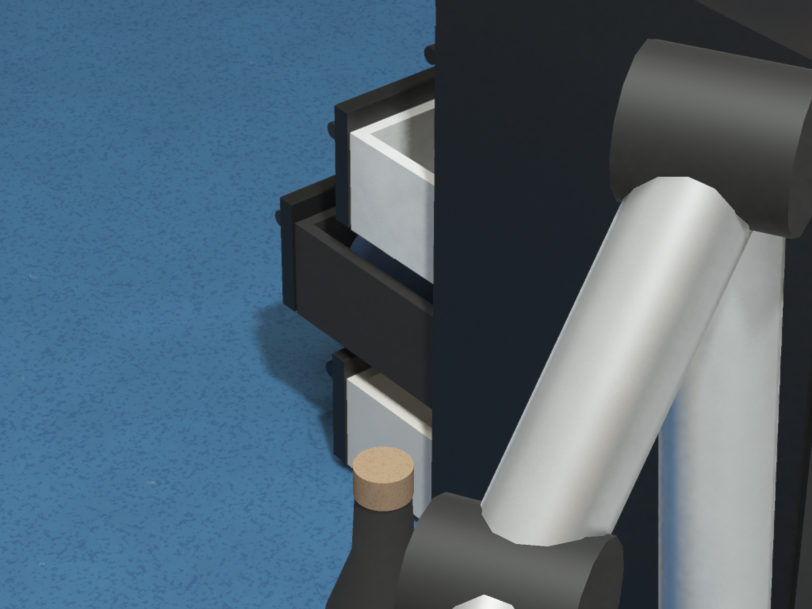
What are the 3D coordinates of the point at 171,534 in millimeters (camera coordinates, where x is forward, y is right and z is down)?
(1651, -143, 140)

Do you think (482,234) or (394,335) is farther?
(394,335)

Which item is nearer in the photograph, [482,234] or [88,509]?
[482,234]

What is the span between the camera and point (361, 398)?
1.659m

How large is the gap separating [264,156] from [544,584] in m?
1.159

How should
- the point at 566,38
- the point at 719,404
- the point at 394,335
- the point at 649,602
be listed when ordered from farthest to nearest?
1. the point at 394,335
2. the point at 649,602
3. the point at 566,38
4. the point at 719,404

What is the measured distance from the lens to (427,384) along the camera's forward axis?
5.227ft

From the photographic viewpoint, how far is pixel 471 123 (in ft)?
4.740

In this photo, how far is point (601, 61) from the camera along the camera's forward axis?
1339 mm

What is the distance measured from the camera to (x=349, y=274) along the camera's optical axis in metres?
1.619

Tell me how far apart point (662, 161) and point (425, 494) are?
75.1 cm

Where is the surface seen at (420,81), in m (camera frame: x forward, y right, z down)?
(1.585, 0.009, -0.131)

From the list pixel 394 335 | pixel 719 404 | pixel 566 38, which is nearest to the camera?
pixel 719 404

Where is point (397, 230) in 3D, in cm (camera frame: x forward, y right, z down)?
(156.0, -0.5, -4.3)

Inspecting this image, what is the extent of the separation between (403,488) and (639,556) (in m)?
0.197

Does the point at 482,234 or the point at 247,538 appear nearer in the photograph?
the point at 482,234

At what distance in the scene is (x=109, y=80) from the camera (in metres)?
2.129

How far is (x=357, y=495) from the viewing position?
132.7 centimetres

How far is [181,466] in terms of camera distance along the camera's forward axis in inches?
67.29

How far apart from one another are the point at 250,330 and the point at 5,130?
0.336m

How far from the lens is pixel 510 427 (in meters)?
1.519

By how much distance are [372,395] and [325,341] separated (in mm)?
182

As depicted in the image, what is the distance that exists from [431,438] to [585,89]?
32.7 centimetres
